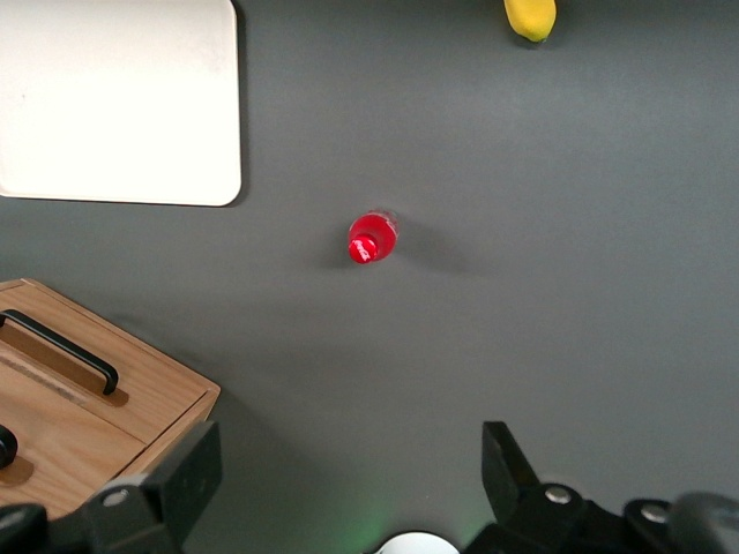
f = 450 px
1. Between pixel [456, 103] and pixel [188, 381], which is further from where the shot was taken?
pixel [188, 381]
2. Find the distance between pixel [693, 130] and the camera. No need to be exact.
54 cm
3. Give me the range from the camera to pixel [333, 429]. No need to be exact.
68 cm
